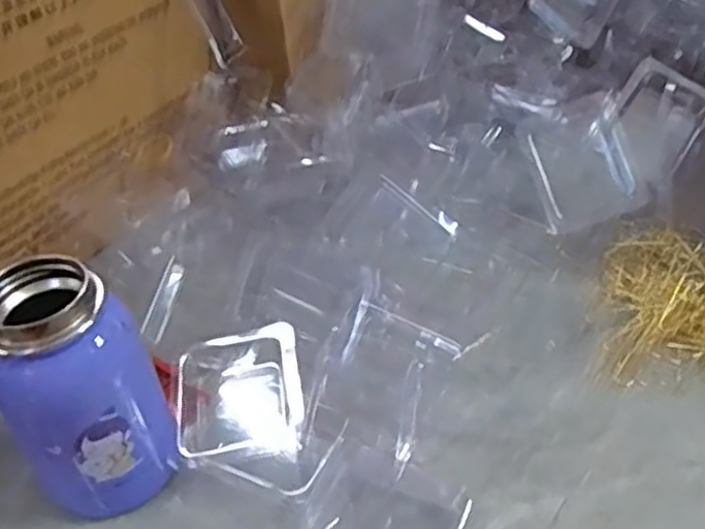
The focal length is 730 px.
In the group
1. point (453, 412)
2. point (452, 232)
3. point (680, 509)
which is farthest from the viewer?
point (452, 232)

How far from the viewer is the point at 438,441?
0.429 m

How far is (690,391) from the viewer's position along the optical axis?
443 millimetres

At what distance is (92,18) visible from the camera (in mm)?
541

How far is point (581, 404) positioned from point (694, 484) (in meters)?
0.078

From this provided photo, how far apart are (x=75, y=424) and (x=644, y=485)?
305 millimetres

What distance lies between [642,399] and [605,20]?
360 mm

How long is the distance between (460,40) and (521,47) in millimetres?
60

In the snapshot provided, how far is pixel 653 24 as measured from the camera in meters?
0.636

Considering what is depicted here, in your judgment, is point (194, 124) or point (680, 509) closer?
point (680, 509)

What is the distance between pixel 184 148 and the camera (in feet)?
2.055

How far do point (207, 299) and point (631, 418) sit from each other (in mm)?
301

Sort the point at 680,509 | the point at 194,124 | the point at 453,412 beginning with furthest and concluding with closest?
the point at 194,124 > the point at 453,412 > the point at 680,509

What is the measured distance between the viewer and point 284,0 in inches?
23.82

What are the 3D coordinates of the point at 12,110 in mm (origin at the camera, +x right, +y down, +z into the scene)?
(-231, -105, 509)

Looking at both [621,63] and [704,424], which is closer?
[704,424]

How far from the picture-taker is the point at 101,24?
1.803 ft

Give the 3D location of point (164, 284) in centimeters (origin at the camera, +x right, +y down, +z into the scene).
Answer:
(-13.2, 1.4, 52.0)

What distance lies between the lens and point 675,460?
0.413m

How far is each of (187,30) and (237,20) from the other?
0.045 m

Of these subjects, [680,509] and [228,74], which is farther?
[228,74]

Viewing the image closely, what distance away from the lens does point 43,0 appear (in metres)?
0.505

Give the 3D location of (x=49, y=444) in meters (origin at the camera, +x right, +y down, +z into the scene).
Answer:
(-0.149, 0.089, 0.365)
